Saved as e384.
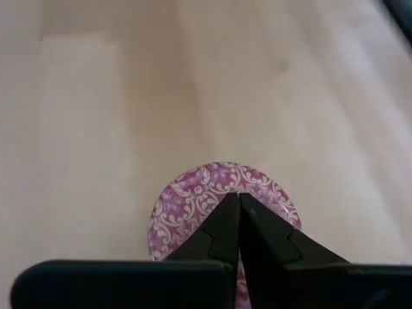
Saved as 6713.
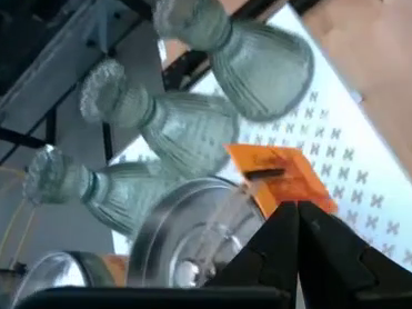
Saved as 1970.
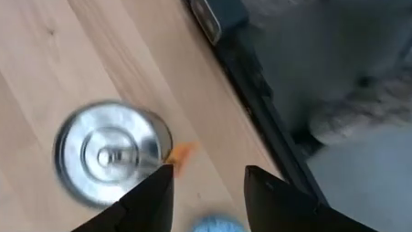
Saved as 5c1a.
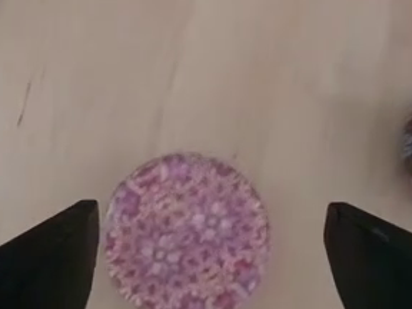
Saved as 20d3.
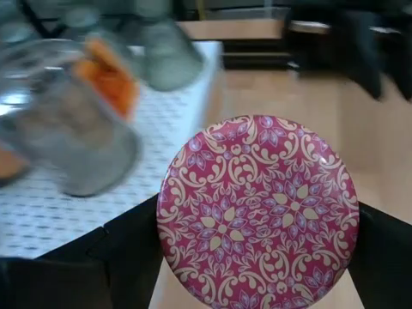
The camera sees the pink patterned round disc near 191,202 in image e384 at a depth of 0.101 m.
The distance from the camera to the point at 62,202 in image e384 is 0.123 m.
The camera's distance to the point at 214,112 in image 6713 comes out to 0.261 m.
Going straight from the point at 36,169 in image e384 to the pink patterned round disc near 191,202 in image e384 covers 0.078 m.
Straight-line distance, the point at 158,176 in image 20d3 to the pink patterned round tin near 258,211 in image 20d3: 0.150 m.
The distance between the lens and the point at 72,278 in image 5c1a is 0.085 m.
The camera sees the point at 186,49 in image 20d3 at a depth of 0.276 m.
